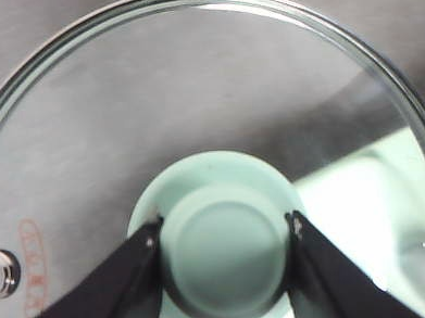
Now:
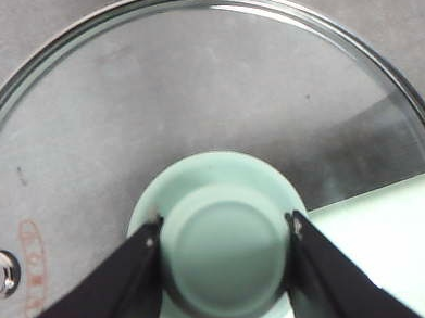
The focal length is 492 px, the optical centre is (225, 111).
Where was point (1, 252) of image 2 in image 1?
moved
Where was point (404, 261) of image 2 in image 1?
hidden
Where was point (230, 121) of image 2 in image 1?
[151, 131]
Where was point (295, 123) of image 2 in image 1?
[215, 125]
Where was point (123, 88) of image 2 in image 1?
[39, 114]
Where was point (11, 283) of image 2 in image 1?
moved
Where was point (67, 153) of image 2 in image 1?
out of view
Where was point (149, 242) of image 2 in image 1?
on the gripper
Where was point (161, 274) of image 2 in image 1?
on the gripper
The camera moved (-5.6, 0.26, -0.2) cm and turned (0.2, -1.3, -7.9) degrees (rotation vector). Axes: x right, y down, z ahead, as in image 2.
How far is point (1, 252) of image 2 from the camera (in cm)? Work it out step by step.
Match in image 1: it moved, so can't triangulate
Depth by eye ≈ 14.9 cm
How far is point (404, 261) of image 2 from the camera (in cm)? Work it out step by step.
Match in image 1: hidden, so can't triangulate
Depth by eye ≈ 28.7 cm
